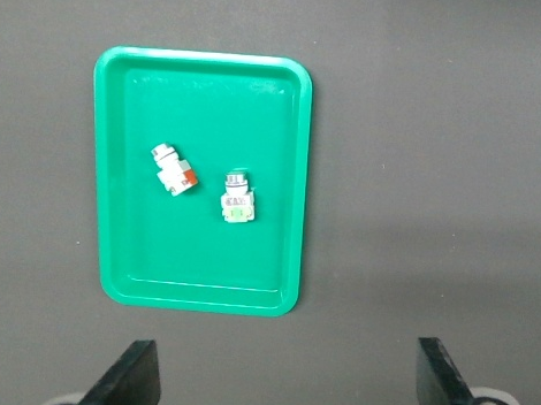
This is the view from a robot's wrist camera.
> side-to-side offset of the green tray at <230, 112> from fingertips
(Unit: cm) Tell me briefly.
Looks like 10.1 centimetres to the left.
